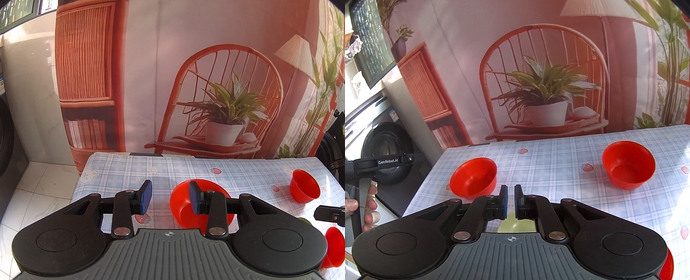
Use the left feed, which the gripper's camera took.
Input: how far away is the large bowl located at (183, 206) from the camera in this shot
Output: Around 28.7 centimetres.
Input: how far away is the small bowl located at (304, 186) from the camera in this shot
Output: Around 33.9 centimetres.
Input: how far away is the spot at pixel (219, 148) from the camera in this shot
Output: Around 53.2 centimetres.
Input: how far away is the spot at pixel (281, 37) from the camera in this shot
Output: Around 30.8 centimetres.
